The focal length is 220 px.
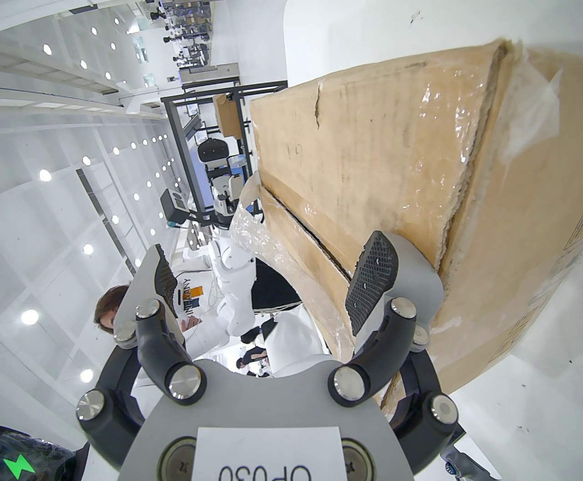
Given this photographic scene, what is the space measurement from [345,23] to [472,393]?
1.637 ft

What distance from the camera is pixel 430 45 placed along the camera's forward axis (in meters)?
0.181

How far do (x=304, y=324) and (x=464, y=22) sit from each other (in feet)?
5.768

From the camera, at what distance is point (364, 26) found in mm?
242

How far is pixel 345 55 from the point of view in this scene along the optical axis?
29.3 cm

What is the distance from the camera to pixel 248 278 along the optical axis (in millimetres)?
588

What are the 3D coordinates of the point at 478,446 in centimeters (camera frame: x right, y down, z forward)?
(25.7, 26.9, 23.6)

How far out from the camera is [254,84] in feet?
4.032

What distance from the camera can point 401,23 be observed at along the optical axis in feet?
0.650

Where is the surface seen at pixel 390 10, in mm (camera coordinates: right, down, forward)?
(118, -236, 204)

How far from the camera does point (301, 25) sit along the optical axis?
1.230 ft

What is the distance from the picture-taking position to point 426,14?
17.3cm

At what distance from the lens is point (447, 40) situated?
16.5cm

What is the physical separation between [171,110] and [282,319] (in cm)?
156.1

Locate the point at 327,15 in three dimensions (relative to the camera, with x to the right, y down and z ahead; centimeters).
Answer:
(7.3, -32.8, 30.0)

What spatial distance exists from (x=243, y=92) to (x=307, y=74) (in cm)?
100.6
